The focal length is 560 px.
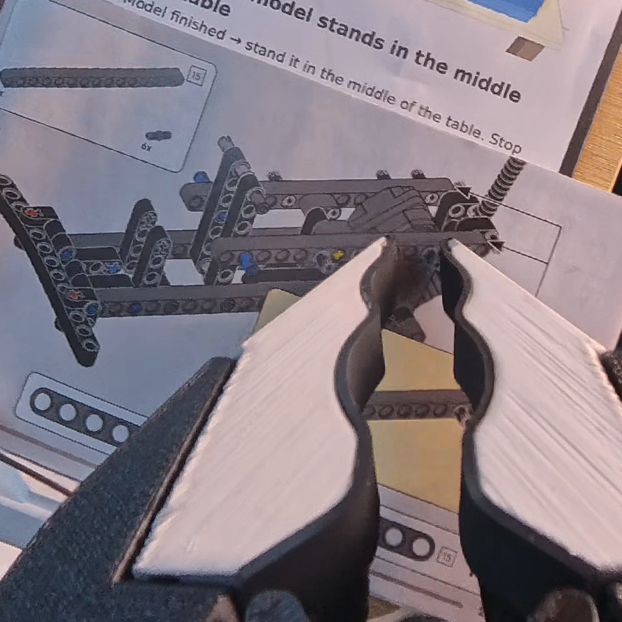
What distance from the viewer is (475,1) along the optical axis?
0.151 metres

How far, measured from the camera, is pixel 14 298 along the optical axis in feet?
0.577

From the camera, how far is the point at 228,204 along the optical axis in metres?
0.161

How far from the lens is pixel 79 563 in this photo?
0.233 ft

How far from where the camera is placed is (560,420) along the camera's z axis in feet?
0.251

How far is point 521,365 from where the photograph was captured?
88 millimetres

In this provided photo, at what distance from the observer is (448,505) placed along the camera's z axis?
0.149 meters

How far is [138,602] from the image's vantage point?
66mm

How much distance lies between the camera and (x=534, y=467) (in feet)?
0.233
